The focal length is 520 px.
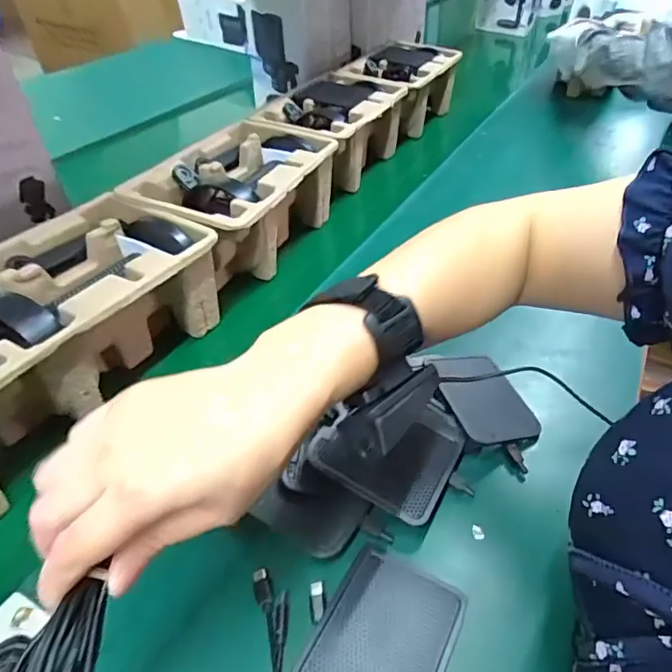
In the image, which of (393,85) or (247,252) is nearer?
(247,252)

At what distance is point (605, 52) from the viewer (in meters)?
0.790

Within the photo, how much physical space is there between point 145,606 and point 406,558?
0.168 metres

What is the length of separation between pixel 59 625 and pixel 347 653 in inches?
6.54

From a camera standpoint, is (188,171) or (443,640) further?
(188,171)

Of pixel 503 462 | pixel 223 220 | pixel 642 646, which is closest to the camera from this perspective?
pixel 642 646

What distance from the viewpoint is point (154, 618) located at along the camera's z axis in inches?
13.78

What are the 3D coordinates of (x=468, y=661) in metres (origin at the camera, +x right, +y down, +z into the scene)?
(0.084, 0.200, 0.320)

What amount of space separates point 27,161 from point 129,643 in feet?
1.663

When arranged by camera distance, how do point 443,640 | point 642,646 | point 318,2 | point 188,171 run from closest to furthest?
point 642,646 → point 443,640 → point 188,171 → point 318,2

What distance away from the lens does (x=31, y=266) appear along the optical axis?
0.471 m

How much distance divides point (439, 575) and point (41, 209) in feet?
1.904

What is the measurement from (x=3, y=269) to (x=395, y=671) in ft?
1.437

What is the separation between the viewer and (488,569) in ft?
1.157

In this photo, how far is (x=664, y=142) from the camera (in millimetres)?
864

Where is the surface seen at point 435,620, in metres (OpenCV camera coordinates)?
(0.067, 0.182, 0.335)

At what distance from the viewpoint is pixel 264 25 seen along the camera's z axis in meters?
0.826

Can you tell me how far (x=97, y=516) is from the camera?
0.232m

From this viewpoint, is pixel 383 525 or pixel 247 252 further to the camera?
pixel 247 252

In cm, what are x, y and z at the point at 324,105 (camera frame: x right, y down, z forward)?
(-1.2, -33.2, 73.4)

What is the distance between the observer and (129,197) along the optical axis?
539 millimetres

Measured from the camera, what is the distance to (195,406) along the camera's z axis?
261 millimetres

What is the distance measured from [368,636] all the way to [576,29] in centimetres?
102.4
